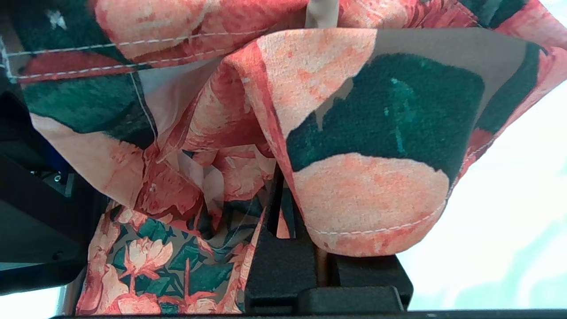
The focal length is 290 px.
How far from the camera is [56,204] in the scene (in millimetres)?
345

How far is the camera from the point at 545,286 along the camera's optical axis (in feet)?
0.878

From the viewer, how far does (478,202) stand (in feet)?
1.027

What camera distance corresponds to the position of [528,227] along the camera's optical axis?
0.968ft

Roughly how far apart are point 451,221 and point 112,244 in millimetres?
418

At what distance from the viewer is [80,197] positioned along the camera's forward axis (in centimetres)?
39.8

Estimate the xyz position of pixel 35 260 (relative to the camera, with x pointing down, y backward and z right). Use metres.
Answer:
(0.131, -0.369, -0.328)

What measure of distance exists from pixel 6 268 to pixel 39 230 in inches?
3.95

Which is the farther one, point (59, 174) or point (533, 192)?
point (59, 174)

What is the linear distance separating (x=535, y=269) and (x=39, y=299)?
0.548 m

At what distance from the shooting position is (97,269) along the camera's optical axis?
1.236 feet

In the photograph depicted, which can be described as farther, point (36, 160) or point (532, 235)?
point (36, 160)

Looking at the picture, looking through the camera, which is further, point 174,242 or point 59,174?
point 59,174

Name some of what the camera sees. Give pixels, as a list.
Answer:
- shirt (368, 204)

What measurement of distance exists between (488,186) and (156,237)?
397 millimetres

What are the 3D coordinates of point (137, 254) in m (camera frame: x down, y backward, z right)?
(0.117, -0.354, -0.186)

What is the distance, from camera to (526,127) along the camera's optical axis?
1.134ft

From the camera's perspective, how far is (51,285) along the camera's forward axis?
0.353 meters
